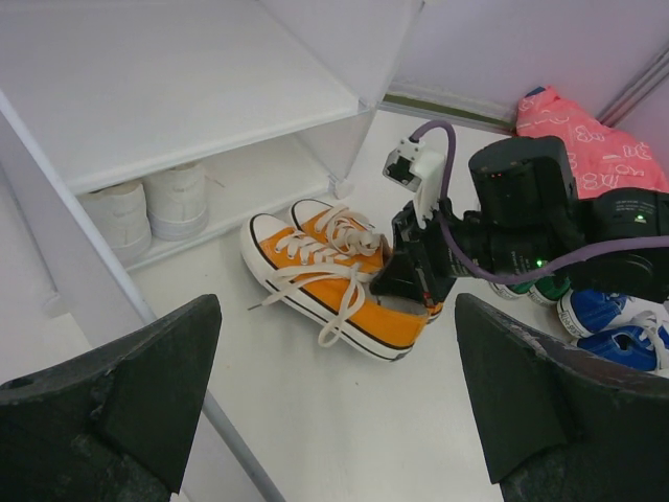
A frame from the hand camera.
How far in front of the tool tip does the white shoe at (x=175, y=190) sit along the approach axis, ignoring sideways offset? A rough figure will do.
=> Approximately 269 millimeters.
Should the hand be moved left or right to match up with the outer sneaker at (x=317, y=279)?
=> Left!
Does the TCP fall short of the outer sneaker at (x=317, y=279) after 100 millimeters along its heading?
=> Yep
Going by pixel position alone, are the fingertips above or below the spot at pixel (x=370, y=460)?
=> Above.
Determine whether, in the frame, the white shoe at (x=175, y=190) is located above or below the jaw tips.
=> Above.
